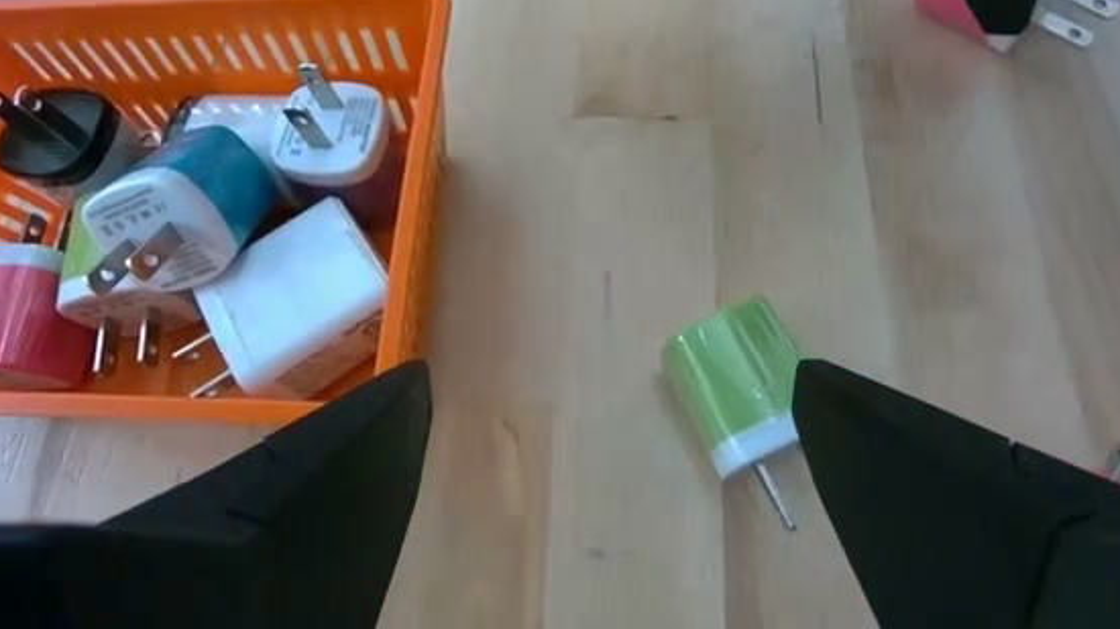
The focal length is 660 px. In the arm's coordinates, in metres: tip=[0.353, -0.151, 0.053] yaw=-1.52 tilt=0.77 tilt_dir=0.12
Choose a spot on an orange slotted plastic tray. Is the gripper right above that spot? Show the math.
Orange slotted plastic tray: at (151, 47)
Where the gripper would land: (616, 446)
Offset right in the image ≈ -0.128 m
Offset up in the image ≈ 0.106 m
Image right, in the arm's axes = (cos(yaw), sin(yaw)) = (cos(-1.52), sin(-1.52)) = (0.051, -0.999)
Image up, in the arm's axes = (-sin(yaw), cos(yaw)) = (0.999, 0.051)
Move = offset right × image right + offset up × image up = -0.128 × (0.051, -0.999) + 0.106 × (0.999, 0.051) = (0.099, 0.133) m
New position = tip + move = (0.353, -0.151) + (0.099, 0.133) = (0.452, -0.018) m
Length of the move = √(0.099² + 0.133²) = 0.166 m
Lined up (within 0.02 m)? 0.166 ≥ 0.02, so no
